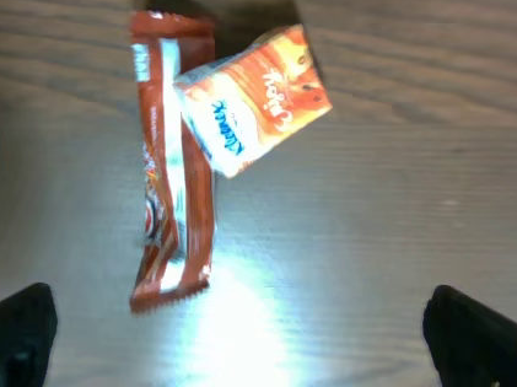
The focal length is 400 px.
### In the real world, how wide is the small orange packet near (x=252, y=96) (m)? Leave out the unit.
0.049

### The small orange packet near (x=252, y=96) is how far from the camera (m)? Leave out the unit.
0.197

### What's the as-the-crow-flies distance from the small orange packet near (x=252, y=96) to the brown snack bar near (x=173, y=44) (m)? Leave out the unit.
0.052

